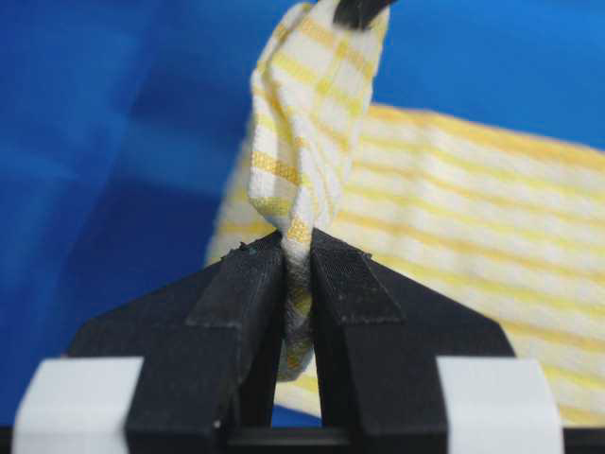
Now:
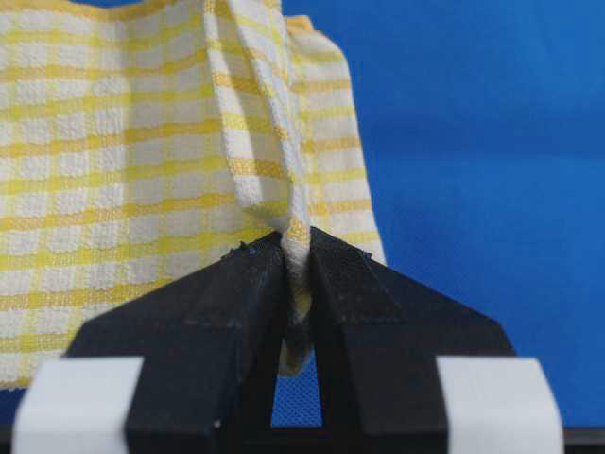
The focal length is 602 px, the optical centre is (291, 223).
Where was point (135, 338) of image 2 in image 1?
on the gripper
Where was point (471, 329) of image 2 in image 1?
on the gripper
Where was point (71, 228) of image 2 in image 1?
out of view
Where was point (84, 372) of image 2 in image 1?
on the gripper
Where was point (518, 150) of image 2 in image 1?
out of view
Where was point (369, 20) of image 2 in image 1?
out of view
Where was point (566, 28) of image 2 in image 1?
out of view
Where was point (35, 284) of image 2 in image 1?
out of view
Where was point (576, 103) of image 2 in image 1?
out of view
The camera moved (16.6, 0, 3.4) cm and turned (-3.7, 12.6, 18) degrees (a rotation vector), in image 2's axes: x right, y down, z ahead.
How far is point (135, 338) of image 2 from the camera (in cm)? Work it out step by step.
In image 1: it moves with the camera, so can't triangulate
Depth ≈ 9.1 cm
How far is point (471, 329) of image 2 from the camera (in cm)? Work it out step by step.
In image 1: it moves with the camera, so can't triangulate
Depth ≈ 9.2 cm
